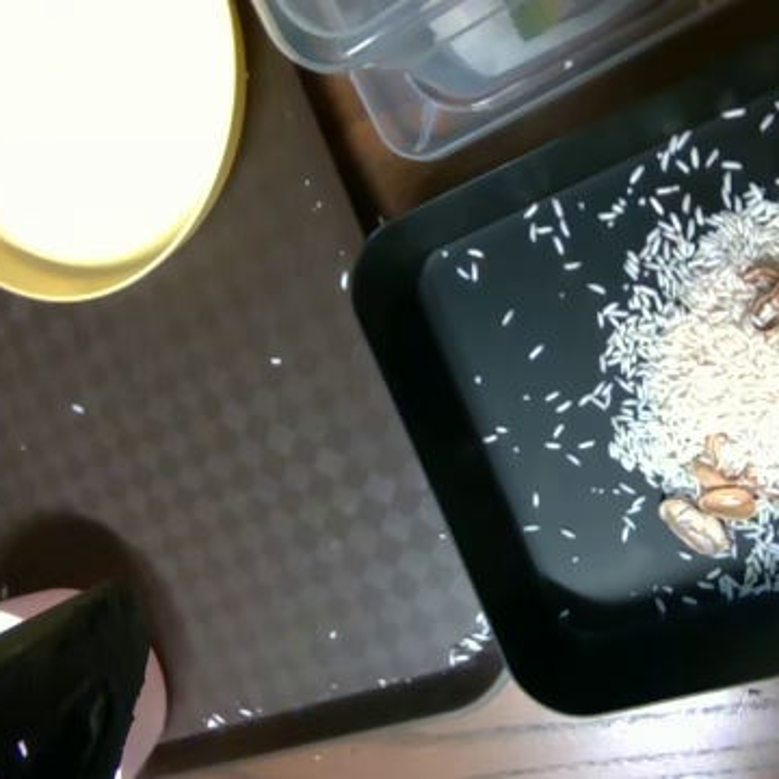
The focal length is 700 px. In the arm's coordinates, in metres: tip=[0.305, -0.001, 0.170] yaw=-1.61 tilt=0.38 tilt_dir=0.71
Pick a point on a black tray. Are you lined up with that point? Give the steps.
Black tray: pixel (602, 658)
Where the gripper would land: (610, 411)
Error right in the picture: about 0.001 m
Error up in the picture: about -0.097 m
Picture right, in the arm's axes = (cos(yaw), sin(yaw)) = (cos(-1.61), sin(-1.61)) = (-0.039, -0.999)
Picture up, in the arm's axes = (-sin(yaw), cos(yaw)) = (0.999, -0.039)
Move = error right * picture right + error up * picture up = 0.001 * (-0.039, -0.999) + (-0.097) * (0.999, -0.039) = (-0.097, 0.003) m
New position = tip + move = (0.305, -0.001) + (-0.097, 0.003) = (0.208, 0.002) m
Length of the move = sqrt((-0.097)^2 + 0.003^2) = 0.097 m
Lined up (within 0.02 m)? 0.097 >= 0.02, so no
